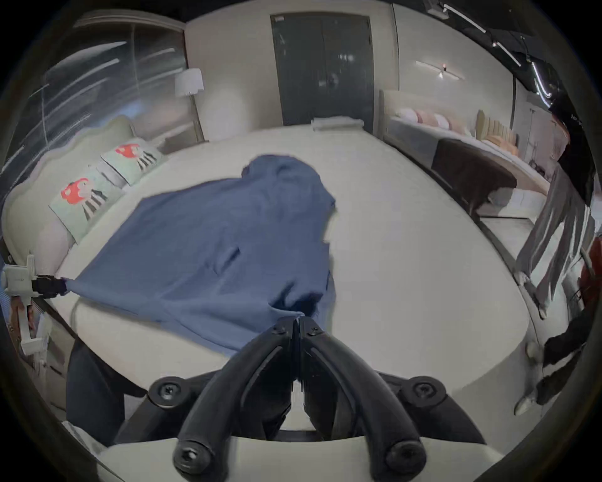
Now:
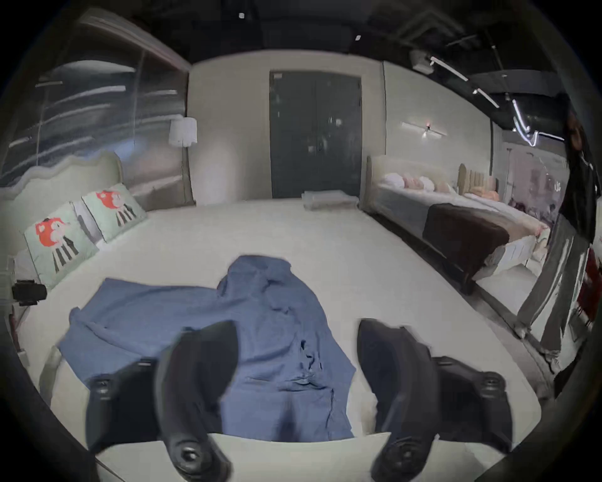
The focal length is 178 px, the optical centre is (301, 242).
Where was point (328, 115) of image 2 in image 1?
[337, 52]
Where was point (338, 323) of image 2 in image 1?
[335, 188]
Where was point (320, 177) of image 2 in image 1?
[332, 110]
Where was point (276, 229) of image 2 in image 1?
[288, 145]
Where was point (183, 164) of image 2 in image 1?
[191, 112]
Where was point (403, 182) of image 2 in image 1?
[416, 117]
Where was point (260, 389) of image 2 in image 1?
[274, 220]
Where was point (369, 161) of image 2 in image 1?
[381, 94]
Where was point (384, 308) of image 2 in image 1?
[373, 184]
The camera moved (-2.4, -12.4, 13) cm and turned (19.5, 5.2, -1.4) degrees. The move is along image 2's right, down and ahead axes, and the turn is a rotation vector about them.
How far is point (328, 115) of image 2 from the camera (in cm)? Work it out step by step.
Same point in image 1: (337, 52)
Lens distortion: too large to triangulate
Depth by eye ≈ 227.5 cm
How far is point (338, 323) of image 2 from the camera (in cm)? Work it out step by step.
Same point in image 1: (335, 188)
Lens distortion: too large to triangulate
Depth by eye ≈ 28.8 cm
